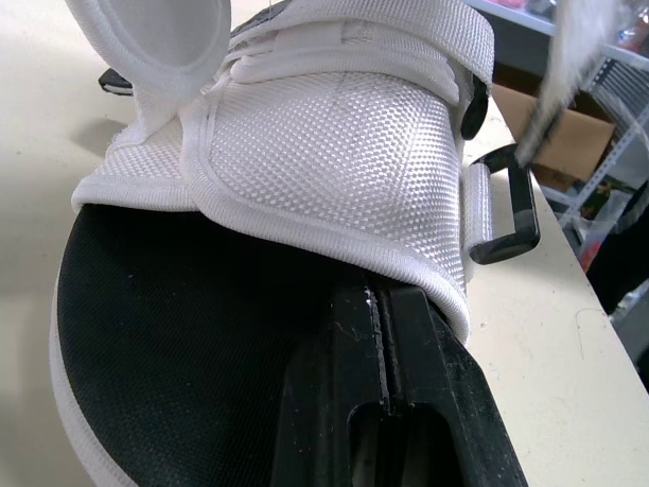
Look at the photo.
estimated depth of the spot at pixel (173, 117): 105mm
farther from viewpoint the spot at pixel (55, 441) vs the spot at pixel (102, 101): the spot at pixel (102, 101)
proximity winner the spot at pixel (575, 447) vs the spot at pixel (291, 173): the spot at pixel (291, 173)
